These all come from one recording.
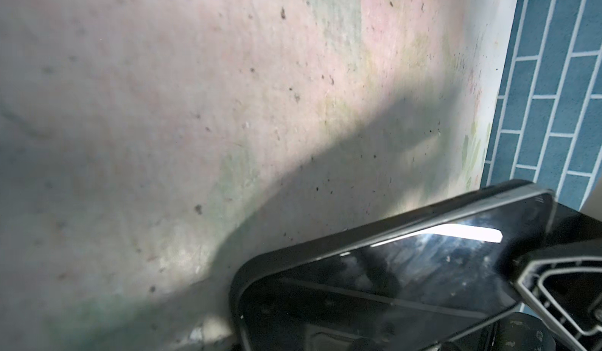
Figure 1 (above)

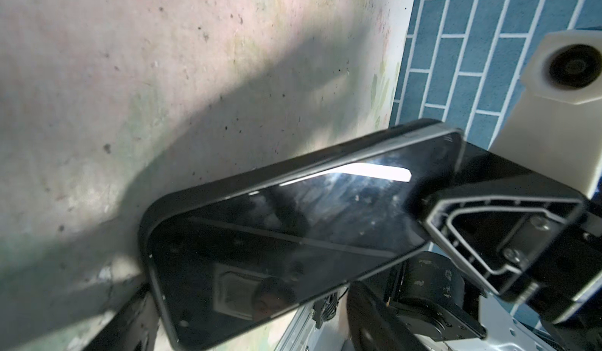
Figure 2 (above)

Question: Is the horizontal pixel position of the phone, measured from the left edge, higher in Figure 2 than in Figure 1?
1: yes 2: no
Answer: 2

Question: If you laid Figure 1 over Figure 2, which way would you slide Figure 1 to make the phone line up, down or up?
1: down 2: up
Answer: 2

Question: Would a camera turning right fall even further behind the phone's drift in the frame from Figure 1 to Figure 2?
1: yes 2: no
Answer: 1

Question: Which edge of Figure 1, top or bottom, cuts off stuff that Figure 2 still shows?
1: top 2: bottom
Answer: 2

